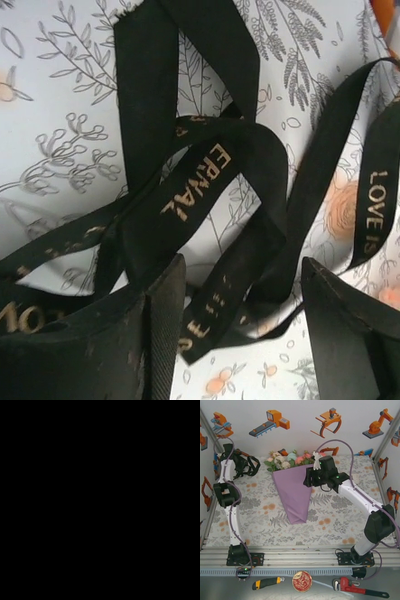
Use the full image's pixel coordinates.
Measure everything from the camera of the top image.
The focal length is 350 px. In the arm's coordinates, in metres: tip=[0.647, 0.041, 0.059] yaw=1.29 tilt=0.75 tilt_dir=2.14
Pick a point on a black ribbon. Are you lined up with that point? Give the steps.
Black ribbon: pixel (198, 185)
Spot straight below the gripper: (205, 234)
Offset right in the picture ≈ -0.008 m
Offset up in the picture ≈ 0.029 m
Picture right, in the arm's axes = (cos(yaw), sin(yaw)) = (cos(1.29), sin(1.29)) = (0.277, 0.961)
Picture up, in the arm's axes = (-sin(yaw), cos(yaw)) = (-0.961, 0.277)
Move = offset right × picture right + offset up × picture up = -0.008 × (0.277, 0.961) + 0.029 × (-0.961, 0.277) = (-0.030, 0.000) m
Goal = tip + move = (0.647, 0.041) + (-0.030, 0.000) = (0.617, 0.041) m
Distance to move = √((-0.030)² + 0.000²) = 0.030 m
Lined up (within 0.02 m)? 0.030 ≥ 0.02, so no
